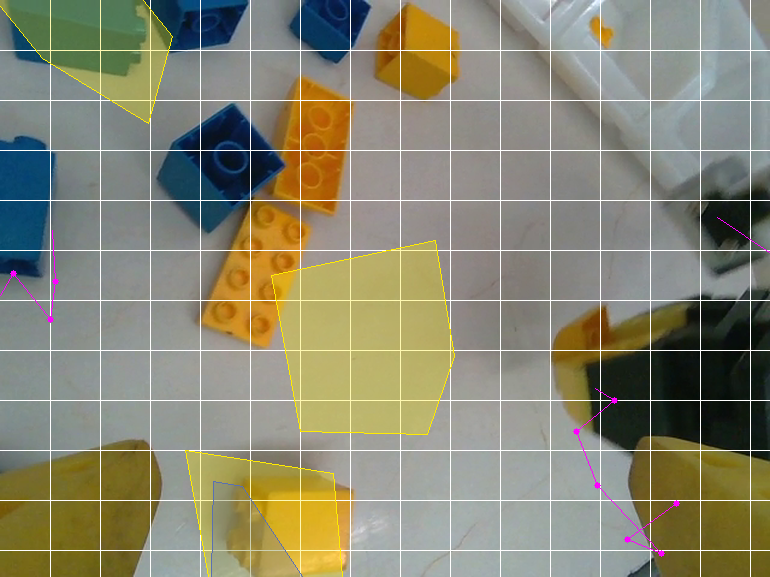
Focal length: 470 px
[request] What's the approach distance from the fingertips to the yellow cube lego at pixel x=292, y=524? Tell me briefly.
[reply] 5.6 centimetres or so.
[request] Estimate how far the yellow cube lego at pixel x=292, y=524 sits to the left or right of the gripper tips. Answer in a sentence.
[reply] My estimate is 3.8 centimetres left.
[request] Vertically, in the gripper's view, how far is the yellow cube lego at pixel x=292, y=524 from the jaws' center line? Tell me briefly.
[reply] Should be 9.1 centimetres down.
